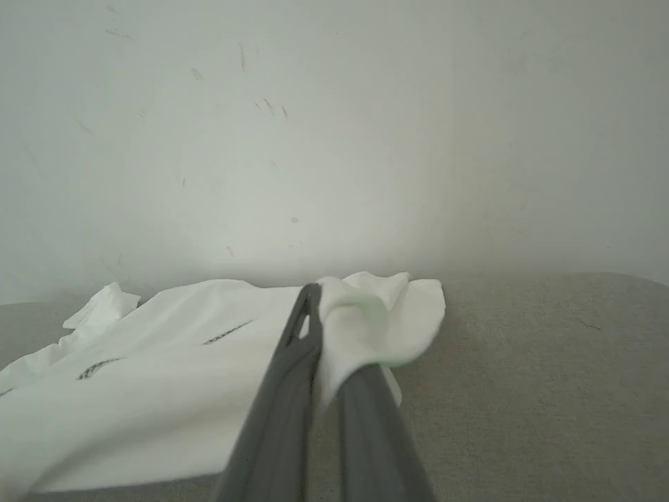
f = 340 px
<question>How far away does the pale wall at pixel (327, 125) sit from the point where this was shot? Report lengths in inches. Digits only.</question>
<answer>16.5</answer>
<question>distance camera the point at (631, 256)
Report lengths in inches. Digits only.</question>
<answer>18.8</answer>
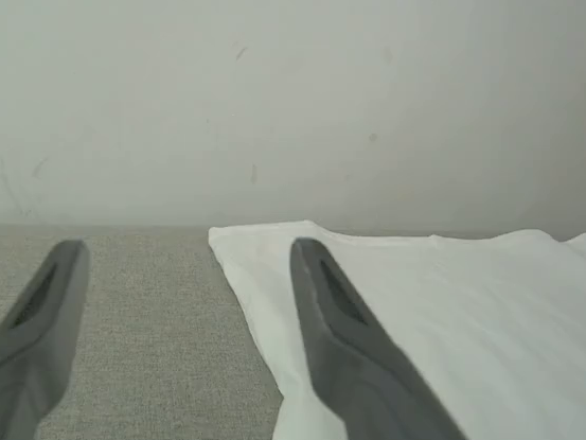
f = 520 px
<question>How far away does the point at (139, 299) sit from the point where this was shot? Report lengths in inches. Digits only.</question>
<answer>12.7</answer>
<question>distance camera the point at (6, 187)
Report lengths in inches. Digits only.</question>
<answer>20.2</answer>
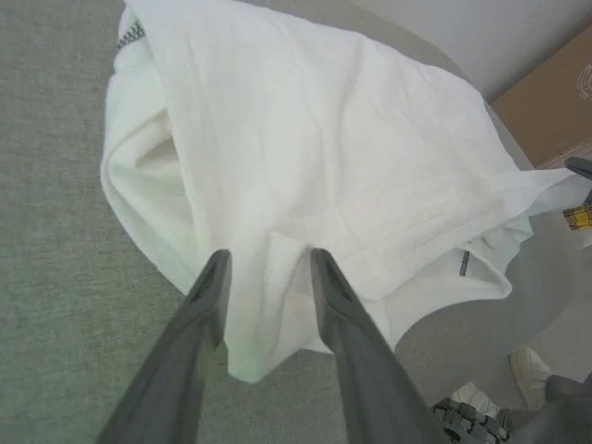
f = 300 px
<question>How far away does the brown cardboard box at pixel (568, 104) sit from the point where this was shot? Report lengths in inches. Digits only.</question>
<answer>30.5</answer>
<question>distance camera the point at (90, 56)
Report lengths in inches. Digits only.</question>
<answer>5.7</answer>
